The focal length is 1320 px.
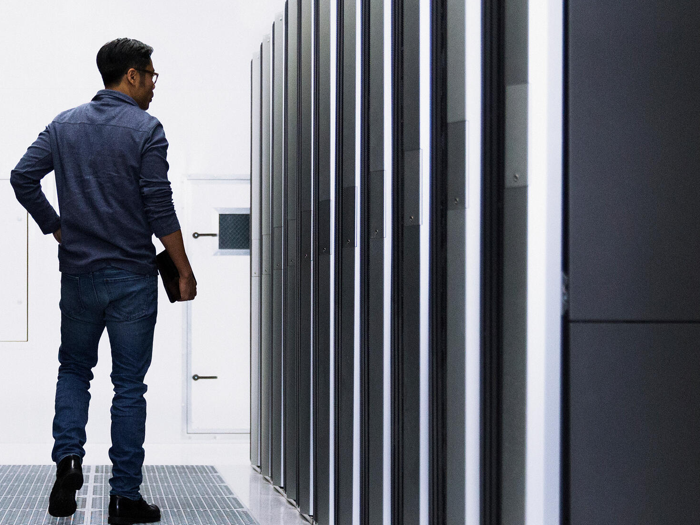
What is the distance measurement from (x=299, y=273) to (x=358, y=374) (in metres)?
1.29

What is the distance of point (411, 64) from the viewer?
10.4 ft

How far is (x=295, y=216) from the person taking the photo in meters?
5.10

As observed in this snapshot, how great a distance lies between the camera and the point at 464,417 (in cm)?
264

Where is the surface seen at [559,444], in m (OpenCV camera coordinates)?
(0.35, 0.31, 2.29)

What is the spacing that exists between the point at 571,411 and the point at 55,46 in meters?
6.30

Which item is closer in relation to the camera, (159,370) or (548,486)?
(548,486)

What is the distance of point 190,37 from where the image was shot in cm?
809

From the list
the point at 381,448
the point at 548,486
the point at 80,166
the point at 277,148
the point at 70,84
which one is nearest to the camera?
the point at 548,486

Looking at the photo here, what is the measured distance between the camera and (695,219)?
2.34 m

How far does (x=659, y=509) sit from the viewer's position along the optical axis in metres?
2.32

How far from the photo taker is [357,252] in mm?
3851

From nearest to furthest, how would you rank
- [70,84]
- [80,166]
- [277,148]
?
1. [80,166]
2. [277,148]
3. [70,84]

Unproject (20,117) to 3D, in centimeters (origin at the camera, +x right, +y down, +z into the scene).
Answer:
(-203, -90, 799)

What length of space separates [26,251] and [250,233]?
147 cm

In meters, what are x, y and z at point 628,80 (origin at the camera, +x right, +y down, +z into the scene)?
(0.46, -0.31, 2.30)

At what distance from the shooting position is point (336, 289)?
418 cm

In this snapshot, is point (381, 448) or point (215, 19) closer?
point (381, 448)

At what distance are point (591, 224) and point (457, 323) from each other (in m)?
0.46

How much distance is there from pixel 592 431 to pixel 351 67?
75.2 inches

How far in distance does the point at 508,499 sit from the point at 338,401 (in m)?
1.80

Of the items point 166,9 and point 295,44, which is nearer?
point 295,44

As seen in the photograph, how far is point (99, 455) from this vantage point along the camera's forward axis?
7.11 meters
